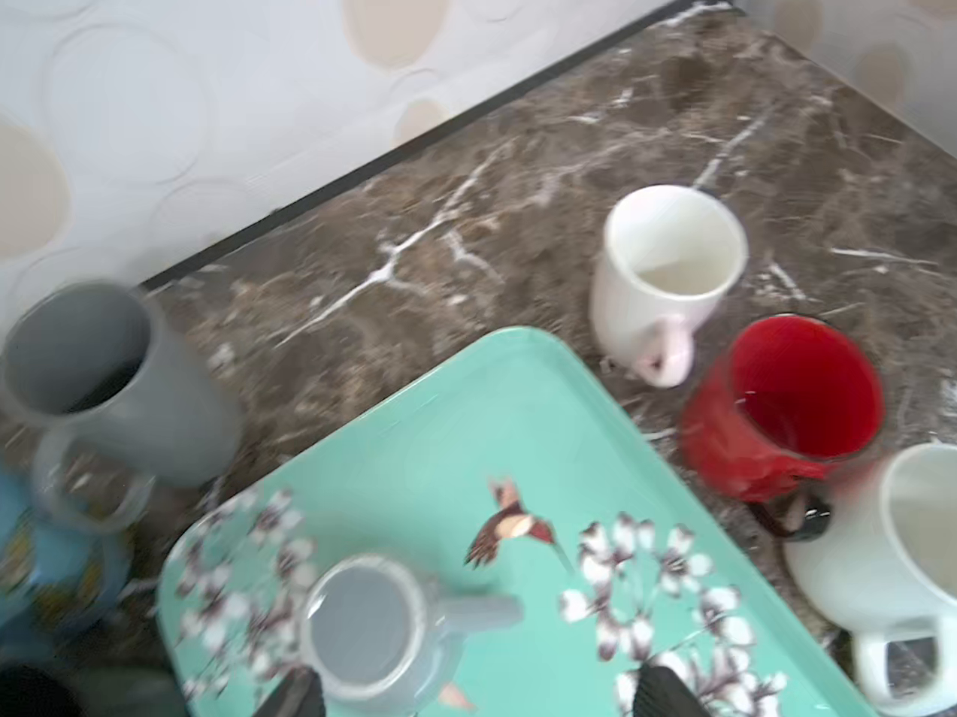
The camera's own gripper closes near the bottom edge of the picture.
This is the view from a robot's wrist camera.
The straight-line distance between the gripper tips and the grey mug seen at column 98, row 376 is 310 mm.
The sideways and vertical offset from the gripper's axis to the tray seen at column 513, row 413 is 24 mm to the right and 80 mm down.
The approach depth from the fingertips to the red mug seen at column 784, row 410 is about 250 mm.
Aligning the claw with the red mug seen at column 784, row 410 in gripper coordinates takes 212 mm to the right and 72 mm down.
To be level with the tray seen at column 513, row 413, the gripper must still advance 261 mm.
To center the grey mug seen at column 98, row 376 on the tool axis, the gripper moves 225 mm to the left and 30 mm down.
